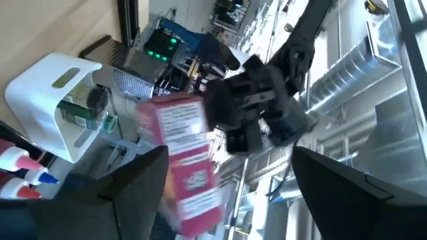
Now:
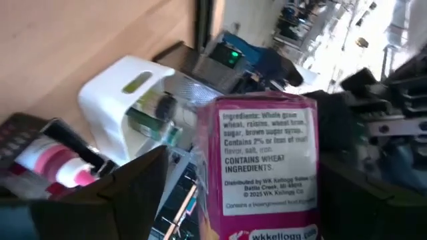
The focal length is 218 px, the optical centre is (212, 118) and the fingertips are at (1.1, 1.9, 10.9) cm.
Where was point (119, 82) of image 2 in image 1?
[48, 78]
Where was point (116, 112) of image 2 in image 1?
[48, 105]
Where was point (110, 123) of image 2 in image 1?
[43, 116]
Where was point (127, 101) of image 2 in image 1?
[57, 94]
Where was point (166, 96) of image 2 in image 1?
[97, 88]
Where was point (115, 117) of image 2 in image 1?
[48, 110]
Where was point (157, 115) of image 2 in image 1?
[89, 106]
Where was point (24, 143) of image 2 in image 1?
out of view
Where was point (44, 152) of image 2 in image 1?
out of view
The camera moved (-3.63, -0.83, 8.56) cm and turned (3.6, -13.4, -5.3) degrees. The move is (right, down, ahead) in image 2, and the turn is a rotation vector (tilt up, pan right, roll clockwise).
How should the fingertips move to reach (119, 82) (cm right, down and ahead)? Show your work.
In image 1: (48, 78)
Lens distortion: small
Without the rotation = (48, 78) rotated by (-3.6, 13.4, 5.3) degrees = (121, 85)
Shift in y = 85 - 82 = 3 px, too small to triangulate
Depth ≈ 31.5 cm
Right of the camera = (x - centre x) · depth / focal length = (119 - 212) · 31.5 / 218 = -13.4 cm
Down from the camera = (y - centre y) · depth / focal length = (82 - 118) · 31.5 / 218 = -5.2 cm
From the fingertips = (right, down, depth) - fingertips = (-13.4, -5.2, 31.5) - (1.1, 1.9, 10.9) = (-14.5, -7.1, 20.6) cm
Between the fingers? no
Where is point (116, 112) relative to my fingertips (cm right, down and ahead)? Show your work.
In image 1: (48, 105)
Lens distortion: small
Without the rotation = (48, 105) rotated by (-3.6, 13.4, 5.3) degrees = (118, 109)
Shift in y = 109 - 112 = -3 px, too small to triangulate
Depth ≈ 28.8 cm
Right of the camera ≈ -12.8 cm
Down from the camera ≈ -0.9 cm
From the fingertips = (right, down, depth) - fingertips = (-12.8, -0.9, 28.8) - (1.1, 1.9, 10.9) = (-13.9, -2.8, 17.9) cm
Between the fingers? no
